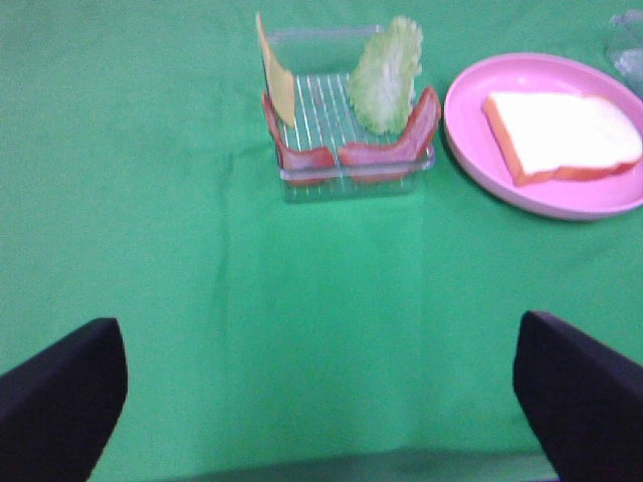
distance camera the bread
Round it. 47 cm or so.
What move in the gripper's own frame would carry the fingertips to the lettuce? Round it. I'd say 6 cm to the right, 2 cm up and 38 cm forward.
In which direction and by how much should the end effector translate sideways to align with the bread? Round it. Should be 22 cm to the right.
